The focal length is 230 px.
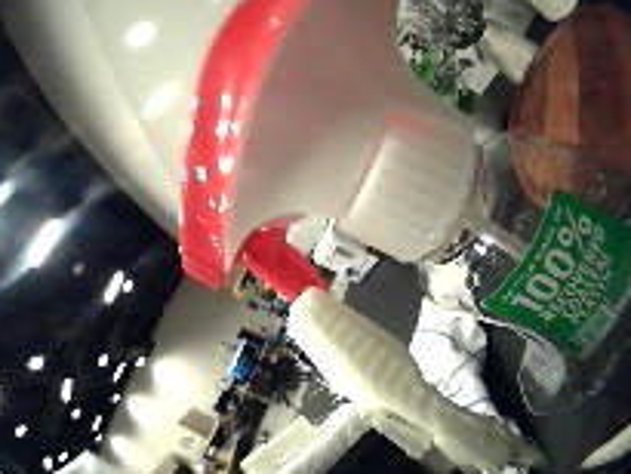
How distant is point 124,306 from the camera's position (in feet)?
12.719

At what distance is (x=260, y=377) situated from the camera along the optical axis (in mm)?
4434

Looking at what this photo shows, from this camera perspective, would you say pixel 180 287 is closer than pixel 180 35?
No

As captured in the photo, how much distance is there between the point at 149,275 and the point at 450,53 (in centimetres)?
583.7

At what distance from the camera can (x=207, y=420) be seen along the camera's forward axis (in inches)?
164.55

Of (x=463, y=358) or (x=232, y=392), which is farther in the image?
(x=232, y=392)

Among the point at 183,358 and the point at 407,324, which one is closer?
the point at 407,324

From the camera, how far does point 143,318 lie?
14.998 ft

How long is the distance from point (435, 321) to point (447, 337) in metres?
0.046

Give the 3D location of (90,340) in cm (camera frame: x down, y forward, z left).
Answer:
(213.6, 300.0, 415.9)

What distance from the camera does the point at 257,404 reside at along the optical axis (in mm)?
4490

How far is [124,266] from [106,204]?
1.401 m

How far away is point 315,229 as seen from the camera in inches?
60.20

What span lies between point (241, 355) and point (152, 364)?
2518 millimetres

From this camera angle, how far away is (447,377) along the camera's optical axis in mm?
207

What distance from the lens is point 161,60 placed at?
2.140 feet

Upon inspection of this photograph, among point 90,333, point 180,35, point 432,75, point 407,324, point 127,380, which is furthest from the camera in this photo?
point 127,380

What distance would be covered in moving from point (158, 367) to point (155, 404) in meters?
0.964

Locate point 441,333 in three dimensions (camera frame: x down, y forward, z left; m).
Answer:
(0.121, 0.266, -0.158)

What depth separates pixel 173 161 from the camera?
139.2cm

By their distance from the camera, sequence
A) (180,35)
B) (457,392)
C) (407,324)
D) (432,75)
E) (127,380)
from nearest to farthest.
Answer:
(457,392) < (432,75) < (407,324) < (180,35) < (127,380)

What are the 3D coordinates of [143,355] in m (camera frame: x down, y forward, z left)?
(3.144, 4.593, 4.204)

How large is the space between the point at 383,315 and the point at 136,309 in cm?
582.0
